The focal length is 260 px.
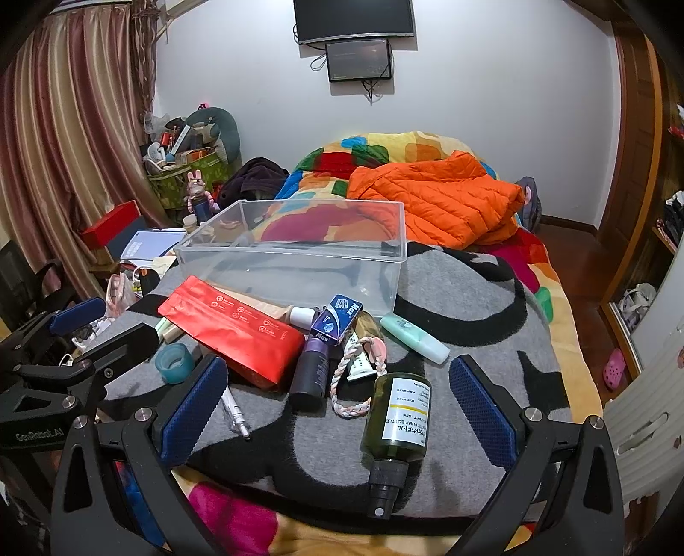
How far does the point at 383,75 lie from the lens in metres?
1.233

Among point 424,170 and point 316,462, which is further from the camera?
point 424,170

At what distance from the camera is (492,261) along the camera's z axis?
0.348m

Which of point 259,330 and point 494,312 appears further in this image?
point 494,312

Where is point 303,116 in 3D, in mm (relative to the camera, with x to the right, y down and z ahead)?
(-226, -1169, 1571)

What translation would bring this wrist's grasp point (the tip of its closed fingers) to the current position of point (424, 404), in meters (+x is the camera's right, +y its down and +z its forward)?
(0.054, 0.038, 0.016)

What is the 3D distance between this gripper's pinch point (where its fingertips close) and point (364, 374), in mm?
85

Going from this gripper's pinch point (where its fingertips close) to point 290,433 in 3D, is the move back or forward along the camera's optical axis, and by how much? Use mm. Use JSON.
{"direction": "forward", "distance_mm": 42}

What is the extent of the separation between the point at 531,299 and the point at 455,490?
9.61 inches

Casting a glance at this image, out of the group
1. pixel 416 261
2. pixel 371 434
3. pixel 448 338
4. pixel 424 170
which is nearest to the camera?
pixel 371 434

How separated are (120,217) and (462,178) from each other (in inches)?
52.46

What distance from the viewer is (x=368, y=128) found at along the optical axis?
5.139ft

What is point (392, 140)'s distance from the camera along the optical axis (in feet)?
2.912

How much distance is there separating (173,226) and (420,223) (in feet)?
6.335

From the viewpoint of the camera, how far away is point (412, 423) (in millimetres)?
134

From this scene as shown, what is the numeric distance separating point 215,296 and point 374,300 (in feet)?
0.501

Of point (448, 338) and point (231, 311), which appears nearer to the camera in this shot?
point (231, 311)

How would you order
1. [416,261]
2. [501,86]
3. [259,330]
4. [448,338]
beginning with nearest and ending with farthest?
[259,330]
[448,338]
[416,261]
[501,86]

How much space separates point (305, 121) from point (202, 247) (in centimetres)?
172.4

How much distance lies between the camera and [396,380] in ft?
0.511

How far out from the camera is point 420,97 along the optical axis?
1.336m

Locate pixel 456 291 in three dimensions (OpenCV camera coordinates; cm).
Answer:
(14.3, 0.9, 29.1)

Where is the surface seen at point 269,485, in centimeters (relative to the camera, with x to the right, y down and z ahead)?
(-4.5, 13.8, 13.8)

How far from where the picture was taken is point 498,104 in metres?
1.198

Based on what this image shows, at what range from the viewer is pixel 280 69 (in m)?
1.348

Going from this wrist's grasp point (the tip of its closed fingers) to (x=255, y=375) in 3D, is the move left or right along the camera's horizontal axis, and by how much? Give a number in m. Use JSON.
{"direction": "left", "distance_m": 0.064}

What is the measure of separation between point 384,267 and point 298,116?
1.800 metres
